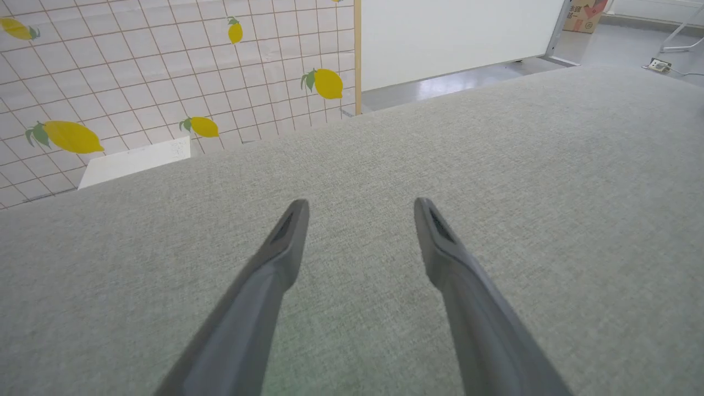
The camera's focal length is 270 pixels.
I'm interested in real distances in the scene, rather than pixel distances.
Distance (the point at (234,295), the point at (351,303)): 0.062 metres
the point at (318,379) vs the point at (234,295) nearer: The point at (234,295)
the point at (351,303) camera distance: 0.114 metres
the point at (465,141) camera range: 0.214 metres
